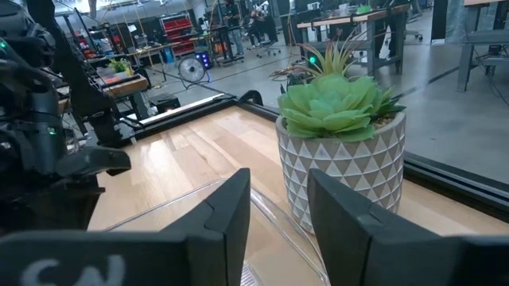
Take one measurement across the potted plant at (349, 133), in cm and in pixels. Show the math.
Actual size ≈ 11.6 cm
Opposite edges: (278, 143), (404, 126)
Size in pixels = √((404 - 278)² + (143 - 126)²) = 127 px
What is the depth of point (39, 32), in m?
0.281
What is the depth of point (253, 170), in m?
0.447
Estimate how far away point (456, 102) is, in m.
2.363
